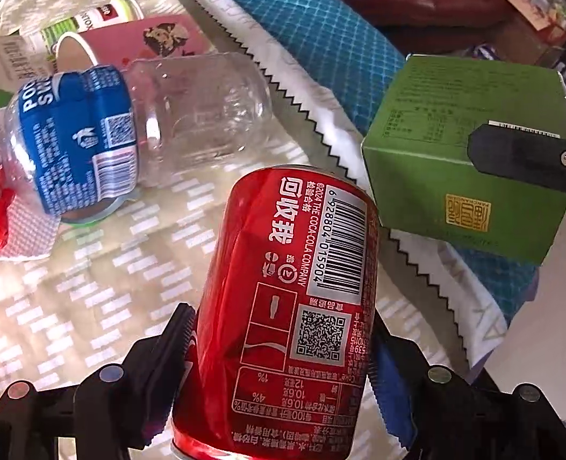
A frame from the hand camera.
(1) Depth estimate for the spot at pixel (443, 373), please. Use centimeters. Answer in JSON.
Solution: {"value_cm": 7.6}
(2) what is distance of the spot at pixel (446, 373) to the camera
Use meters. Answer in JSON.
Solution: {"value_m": 0.076}
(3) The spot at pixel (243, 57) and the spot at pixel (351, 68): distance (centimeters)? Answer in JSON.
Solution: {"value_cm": 16.9}
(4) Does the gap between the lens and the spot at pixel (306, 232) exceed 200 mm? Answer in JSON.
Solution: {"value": false}
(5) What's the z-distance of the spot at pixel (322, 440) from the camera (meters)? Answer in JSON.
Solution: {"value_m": 0.072}
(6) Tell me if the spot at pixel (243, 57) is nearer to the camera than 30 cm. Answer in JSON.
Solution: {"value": true}
